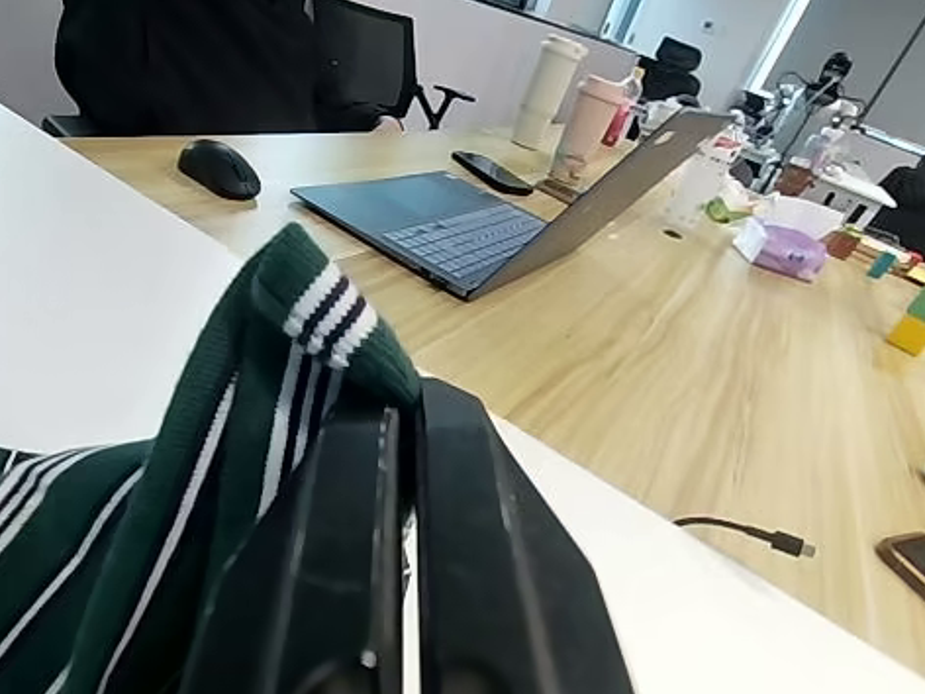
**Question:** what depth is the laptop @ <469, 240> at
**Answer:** 0.688 meters

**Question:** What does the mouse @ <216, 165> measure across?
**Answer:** 0.051 meters

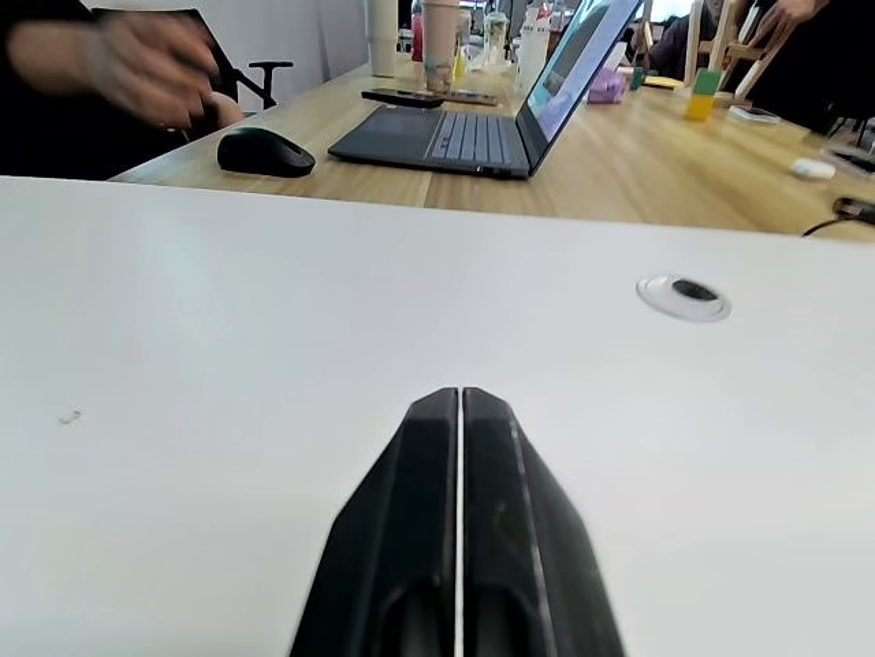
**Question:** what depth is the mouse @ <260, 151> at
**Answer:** 0.402 meters

